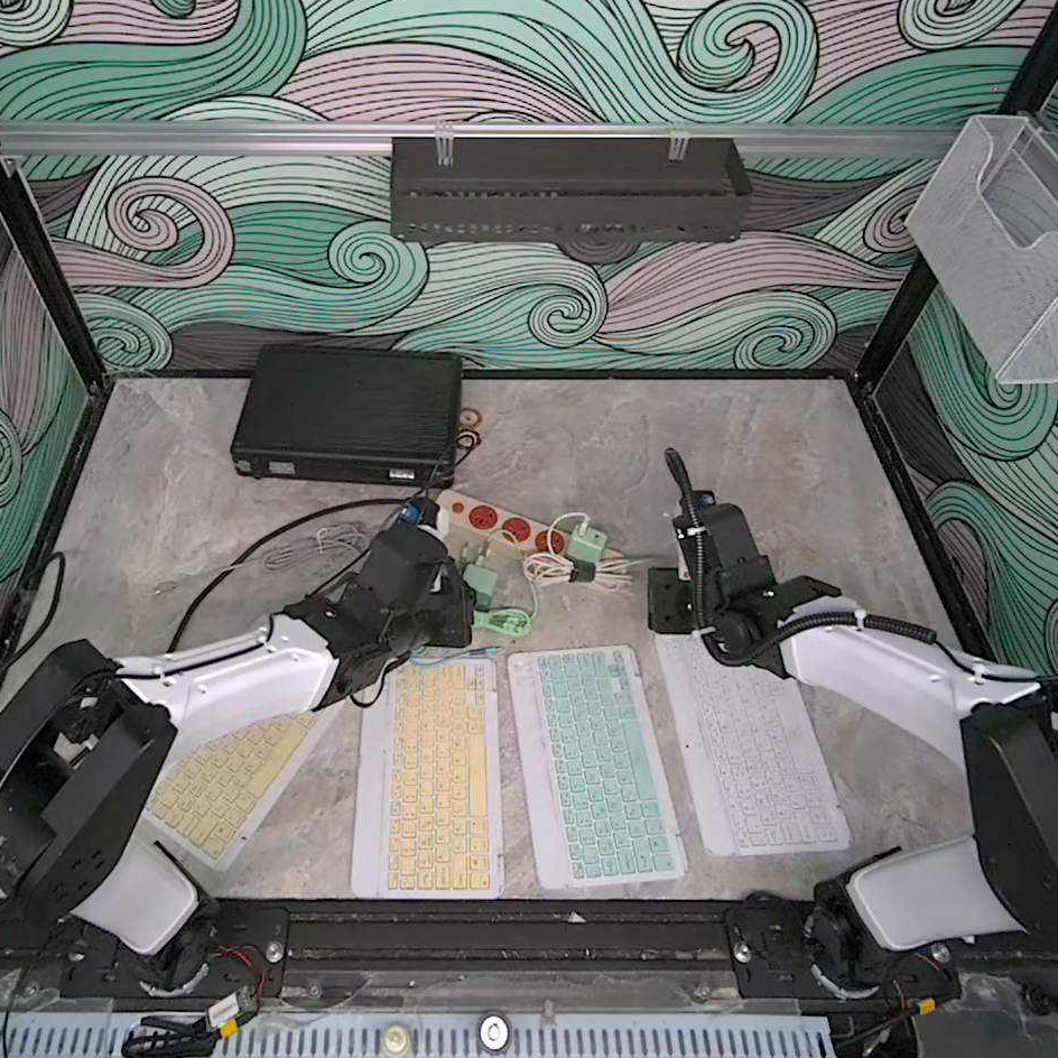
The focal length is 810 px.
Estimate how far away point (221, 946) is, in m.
0.74
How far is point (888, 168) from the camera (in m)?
1.02
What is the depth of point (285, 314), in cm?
122.5
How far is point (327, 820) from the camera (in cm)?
82.9
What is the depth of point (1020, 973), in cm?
74.4
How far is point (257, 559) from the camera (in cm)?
102.4
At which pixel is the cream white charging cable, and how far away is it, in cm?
(630, 539), 104.3 cm
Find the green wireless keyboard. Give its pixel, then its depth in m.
(603, 806), 0.832 m
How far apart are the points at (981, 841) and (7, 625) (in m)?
1.02
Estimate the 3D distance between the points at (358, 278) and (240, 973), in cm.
83.2
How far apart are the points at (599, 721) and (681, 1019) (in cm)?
27.1
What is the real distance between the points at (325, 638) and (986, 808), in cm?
43.9
